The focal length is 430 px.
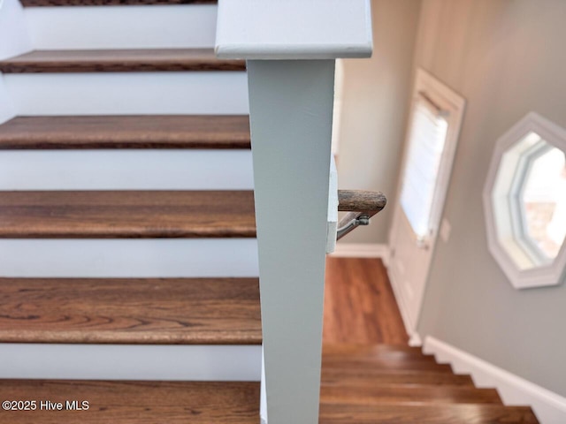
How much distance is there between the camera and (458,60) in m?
2.75

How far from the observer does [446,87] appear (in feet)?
9.62

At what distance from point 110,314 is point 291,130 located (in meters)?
0.80

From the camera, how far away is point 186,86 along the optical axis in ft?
4.54

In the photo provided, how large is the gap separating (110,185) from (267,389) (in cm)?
79

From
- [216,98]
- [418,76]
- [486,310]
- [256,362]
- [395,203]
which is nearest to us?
[256,362]

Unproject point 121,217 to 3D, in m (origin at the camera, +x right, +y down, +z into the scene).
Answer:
(-0.44, 0.02, 1.19)

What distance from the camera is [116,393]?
3.78 ft

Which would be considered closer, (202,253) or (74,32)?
(202,253)

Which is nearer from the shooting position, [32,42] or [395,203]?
[32,42]

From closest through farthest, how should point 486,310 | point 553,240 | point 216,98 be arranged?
point 216,98, point 553,240, point 486,310

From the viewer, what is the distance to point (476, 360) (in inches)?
99.7

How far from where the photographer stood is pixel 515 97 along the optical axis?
206 cm

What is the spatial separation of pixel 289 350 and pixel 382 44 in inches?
134

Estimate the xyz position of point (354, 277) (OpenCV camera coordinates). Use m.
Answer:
(0.73, 0.67, 4.42)

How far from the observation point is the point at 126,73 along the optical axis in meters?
1.35

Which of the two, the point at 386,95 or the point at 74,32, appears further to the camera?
the point at 386,95

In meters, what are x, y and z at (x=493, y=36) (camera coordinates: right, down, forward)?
(1.12, -0.93, 2.28)

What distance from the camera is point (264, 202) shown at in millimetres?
663

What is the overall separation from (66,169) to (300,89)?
1004 mm

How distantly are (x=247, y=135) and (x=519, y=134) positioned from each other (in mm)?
1427

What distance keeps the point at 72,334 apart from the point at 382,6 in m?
3.45

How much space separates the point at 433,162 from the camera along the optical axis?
3158 mm
